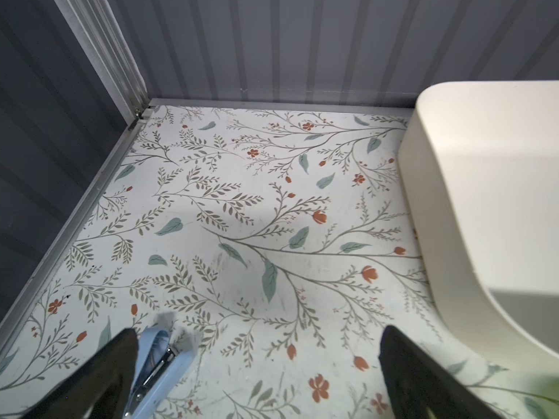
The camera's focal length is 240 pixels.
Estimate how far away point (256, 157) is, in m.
0.34
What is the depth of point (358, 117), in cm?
36.3
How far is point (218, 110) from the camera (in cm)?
39.9
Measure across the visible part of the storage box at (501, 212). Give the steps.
Actual size ≈ 26.1 cm
Edge pixels: (501, 81), (501, 364)
Size in pixels = 364 − 81 = 283 px
